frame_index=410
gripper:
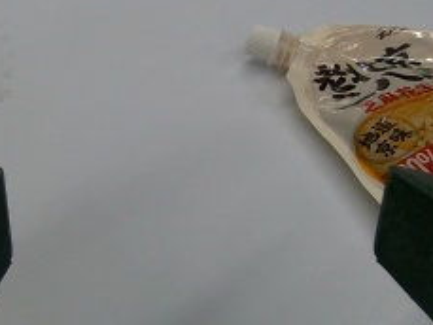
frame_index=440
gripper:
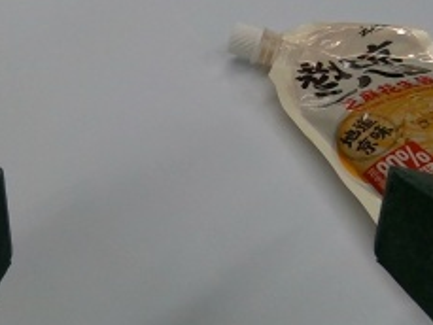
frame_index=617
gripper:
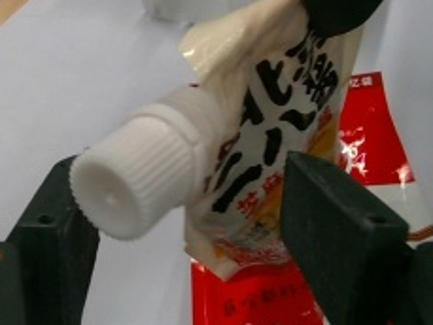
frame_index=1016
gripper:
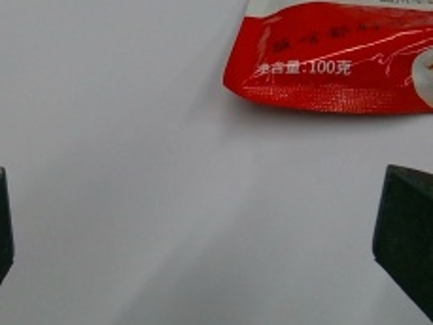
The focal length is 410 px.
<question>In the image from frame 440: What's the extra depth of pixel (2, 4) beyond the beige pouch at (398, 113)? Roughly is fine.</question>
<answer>12 cm</answer>
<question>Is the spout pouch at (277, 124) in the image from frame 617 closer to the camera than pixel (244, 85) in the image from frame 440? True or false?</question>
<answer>True</answer>
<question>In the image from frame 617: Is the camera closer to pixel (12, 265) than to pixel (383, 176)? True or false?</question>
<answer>True</answer>
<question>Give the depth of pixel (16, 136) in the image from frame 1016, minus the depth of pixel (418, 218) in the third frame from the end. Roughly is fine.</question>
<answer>10 cm</answer>
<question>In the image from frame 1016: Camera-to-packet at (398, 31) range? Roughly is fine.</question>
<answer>17 cm</answer>
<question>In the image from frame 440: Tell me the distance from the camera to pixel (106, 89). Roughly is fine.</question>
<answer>24 cm</answer>
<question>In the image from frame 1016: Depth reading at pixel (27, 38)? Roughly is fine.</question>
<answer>23 cm</answer>
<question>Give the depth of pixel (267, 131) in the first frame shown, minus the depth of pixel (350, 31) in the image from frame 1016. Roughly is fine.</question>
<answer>3 cm</answer>
